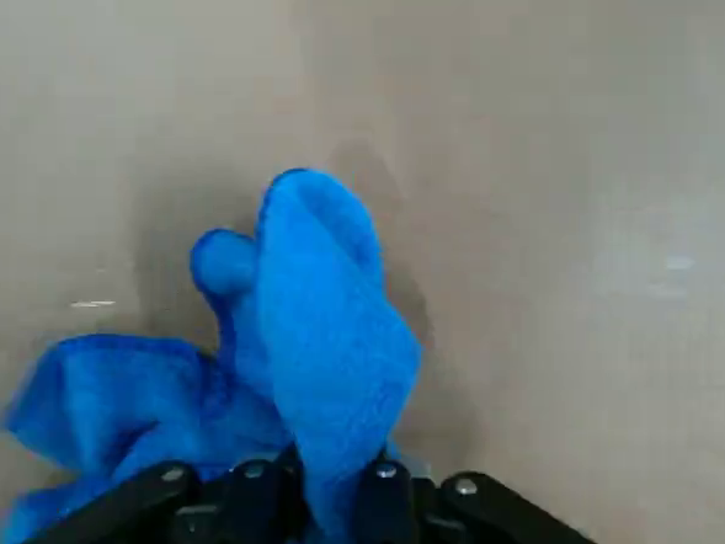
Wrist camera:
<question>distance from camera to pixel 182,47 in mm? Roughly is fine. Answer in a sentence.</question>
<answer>Looking through the camera, pixel 182,47 is about 166 mm away.</answer>
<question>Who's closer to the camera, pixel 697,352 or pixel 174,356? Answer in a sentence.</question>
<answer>Between pixel 697,352 and pixel 174,356, the lens is nearest to pixel 174,356.</answer>
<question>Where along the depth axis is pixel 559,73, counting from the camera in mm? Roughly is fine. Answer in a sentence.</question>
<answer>Pixel 559,73 sits 178 mm from the camera.</answer>
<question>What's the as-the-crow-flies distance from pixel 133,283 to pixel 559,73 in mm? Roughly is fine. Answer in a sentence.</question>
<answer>The real-world distance between pixel 133,283 and pixel 559,73 is approximately 173 mm.</answer>
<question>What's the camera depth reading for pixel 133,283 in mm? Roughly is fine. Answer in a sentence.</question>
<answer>The depth of pixel 133,283 is 168 mm.</answer>
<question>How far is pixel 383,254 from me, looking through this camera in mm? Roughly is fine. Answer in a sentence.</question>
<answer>Pixel 383,254 has a depth from the camera of 175 mm.</answer>
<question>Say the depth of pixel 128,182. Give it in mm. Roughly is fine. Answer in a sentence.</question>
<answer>The distance from the camera to pixel 128,182 is 166 mm.</answer>
